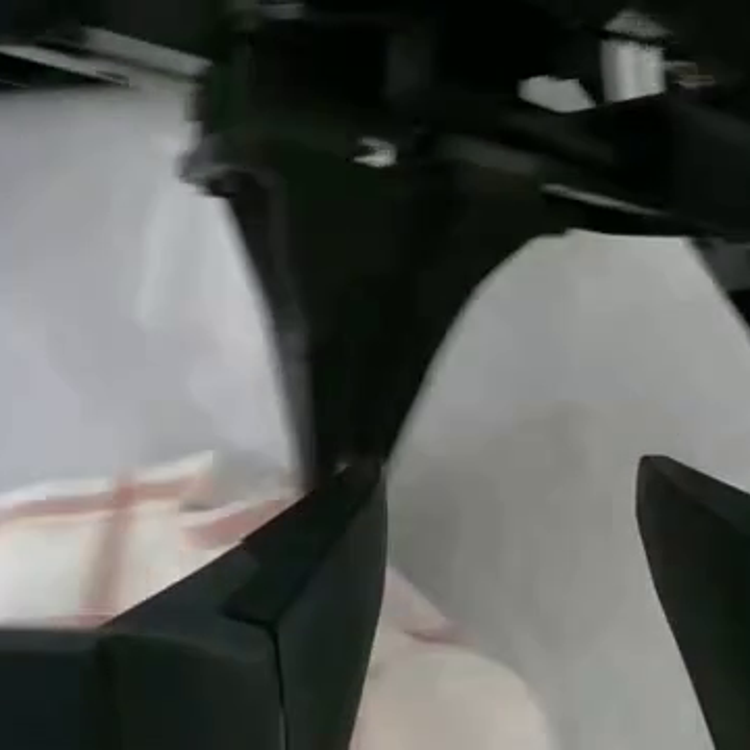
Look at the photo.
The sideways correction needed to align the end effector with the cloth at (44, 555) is twelve centimetres to the left.
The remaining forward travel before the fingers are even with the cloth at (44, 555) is six centimetres.
